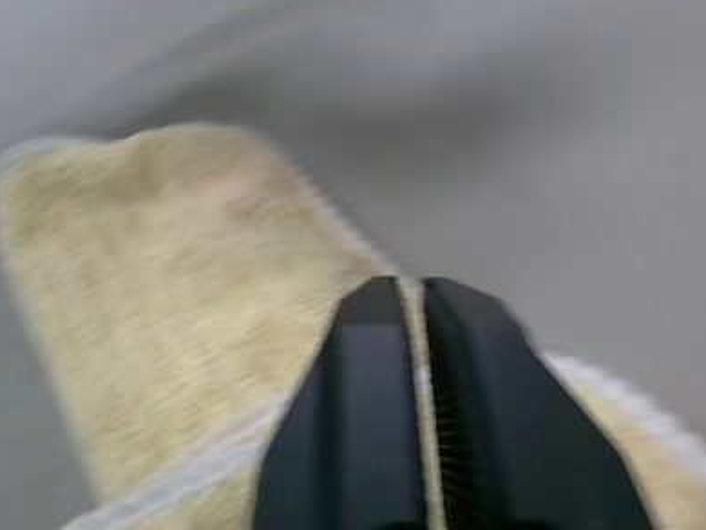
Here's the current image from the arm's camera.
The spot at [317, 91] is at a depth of 0.318 meters.
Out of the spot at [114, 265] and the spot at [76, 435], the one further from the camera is the spot at [114, 265].
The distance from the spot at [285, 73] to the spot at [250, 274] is 0.132 meters.
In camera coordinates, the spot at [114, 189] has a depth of 0.280 meters.
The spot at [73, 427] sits 0.224 meters from the camera.
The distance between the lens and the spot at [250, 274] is 0.243 meters.
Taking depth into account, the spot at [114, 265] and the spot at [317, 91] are 0.121 meters apart.
